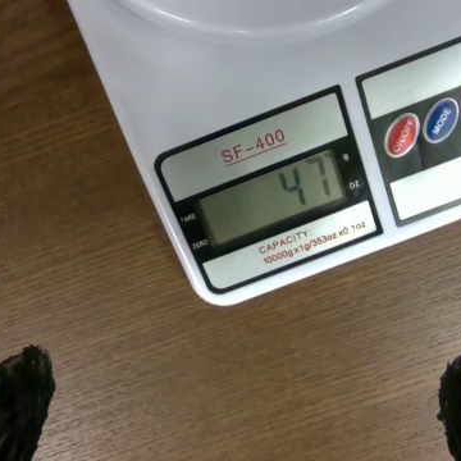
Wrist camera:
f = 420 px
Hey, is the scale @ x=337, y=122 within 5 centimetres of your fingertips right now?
Nope.
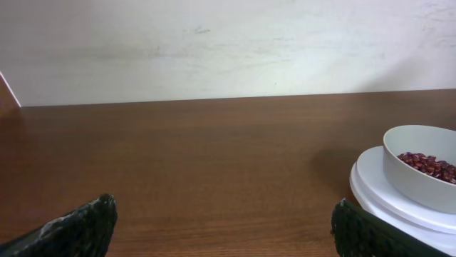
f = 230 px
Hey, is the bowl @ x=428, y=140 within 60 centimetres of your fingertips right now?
Yep.
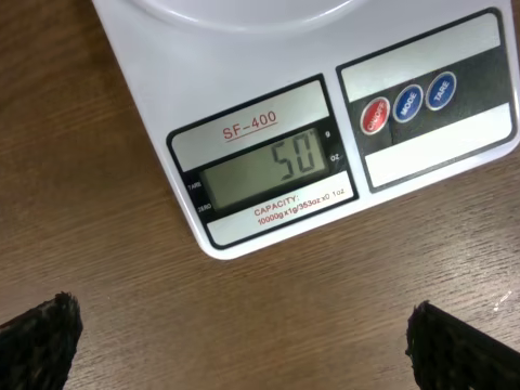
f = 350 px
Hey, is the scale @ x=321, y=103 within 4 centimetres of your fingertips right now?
Nope.
